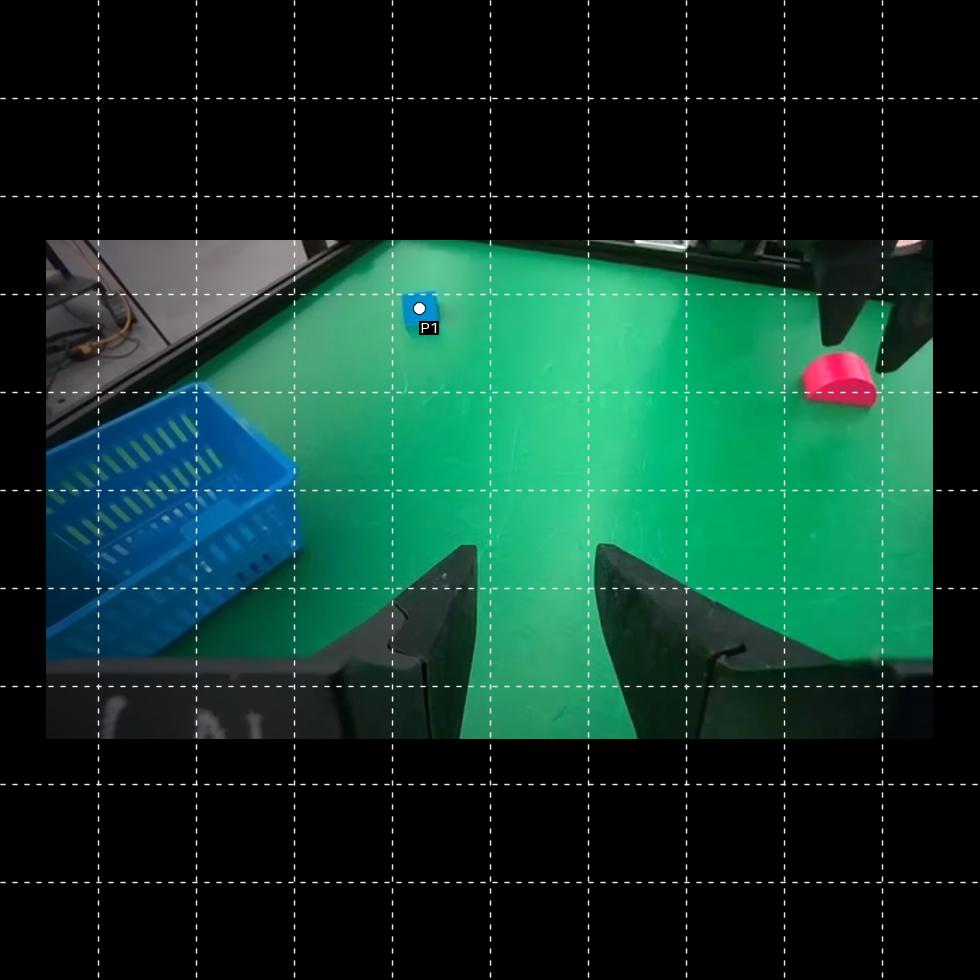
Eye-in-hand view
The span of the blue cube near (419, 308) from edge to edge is 3.0 centimetres.
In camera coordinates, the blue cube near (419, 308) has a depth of 38.3 centimetres.
